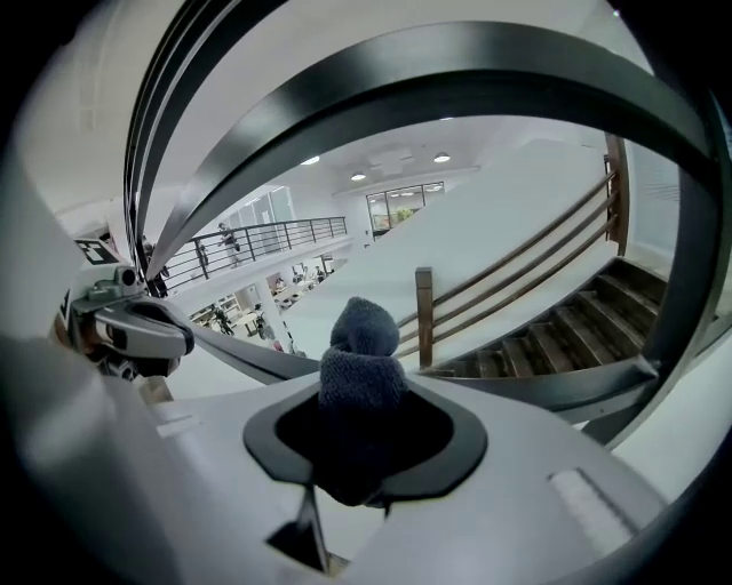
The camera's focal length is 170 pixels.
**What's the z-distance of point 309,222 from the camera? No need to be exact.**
227 inches

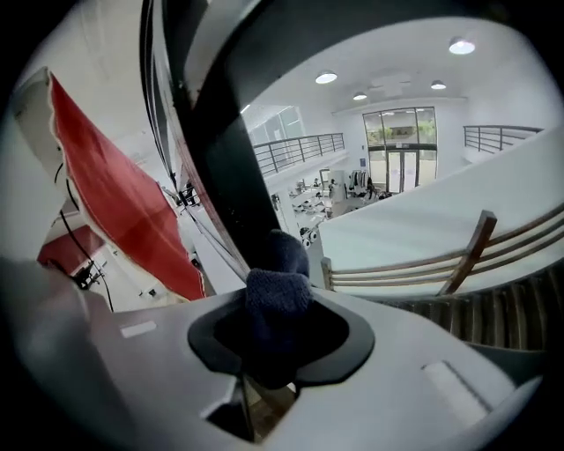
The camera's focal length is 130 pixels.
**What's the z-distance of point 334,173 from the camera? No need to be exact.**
296 inches

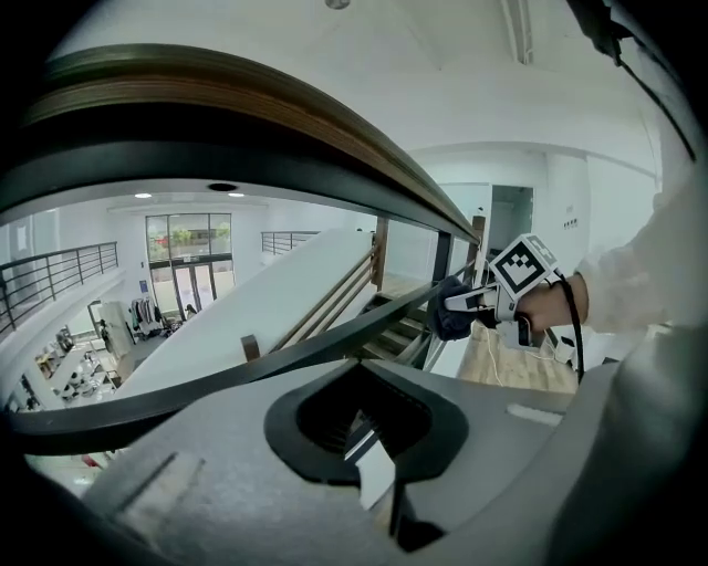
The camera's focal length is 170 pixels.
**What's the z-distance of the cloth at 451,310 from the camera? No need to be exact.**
12 inches

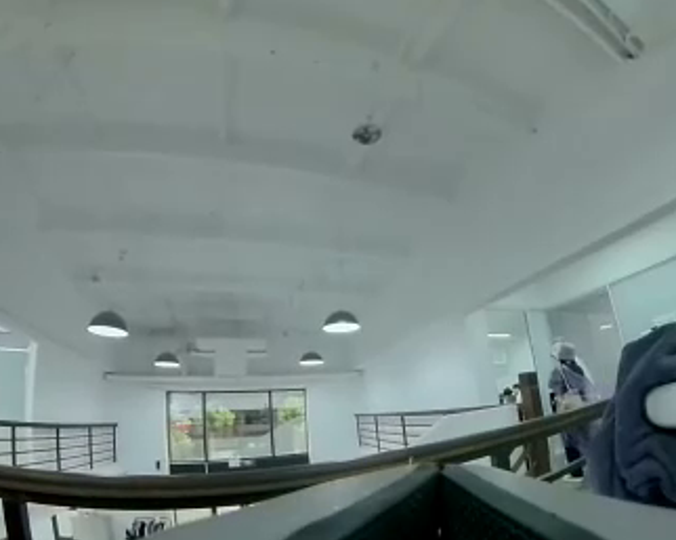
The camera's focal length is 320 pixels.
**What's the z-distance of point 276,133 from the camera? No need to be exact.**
126 inches

